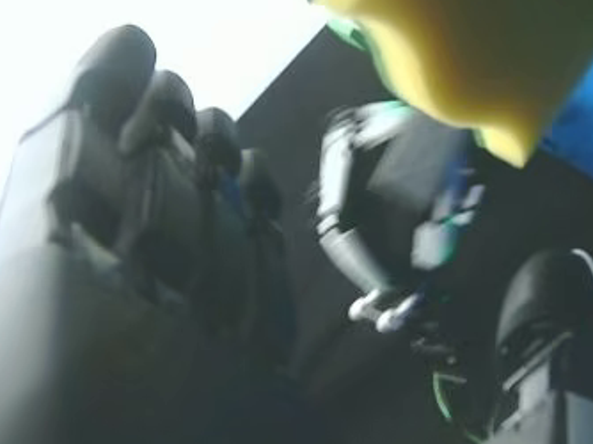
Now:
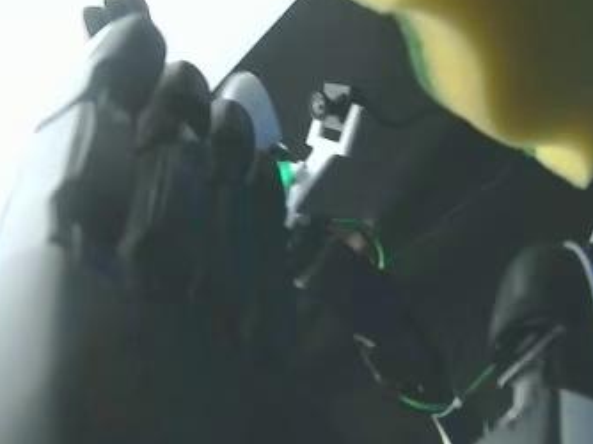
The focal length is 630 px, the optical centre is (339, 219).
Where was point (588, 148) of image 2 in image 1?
[522, 130]
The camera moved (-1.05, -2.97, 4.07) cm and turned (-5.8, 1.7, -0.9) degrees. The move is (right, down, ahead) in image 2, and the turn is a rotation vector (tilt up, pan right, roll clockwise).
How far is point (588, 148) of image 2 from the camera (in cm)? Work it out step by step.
Match in image 1: (522, 130)
Lens distortion: too large to triangulate
Depth ≈ 15.3 cm
